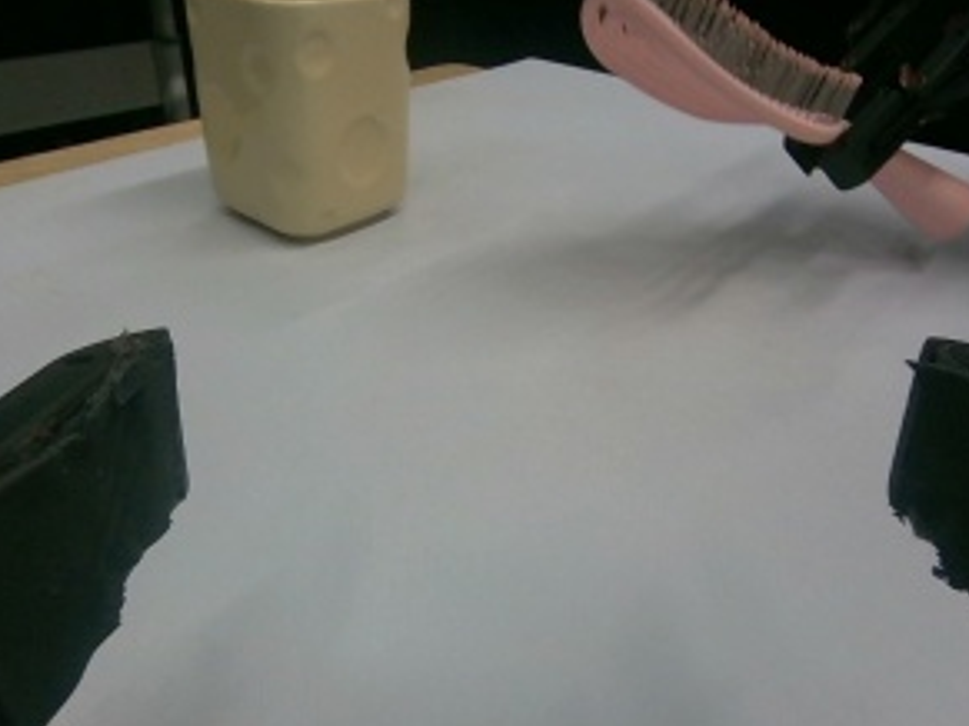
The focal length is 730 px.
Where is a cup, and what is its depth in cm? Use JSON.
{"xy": [304, 94], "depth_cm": 30.8}
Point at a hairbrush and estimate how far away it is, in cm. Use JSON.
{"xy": [727, 61], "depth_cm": 26.7}
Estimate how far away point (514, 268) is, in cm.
34.4
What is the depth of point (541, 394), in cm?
26.4
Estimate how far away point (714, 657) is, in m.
0.18
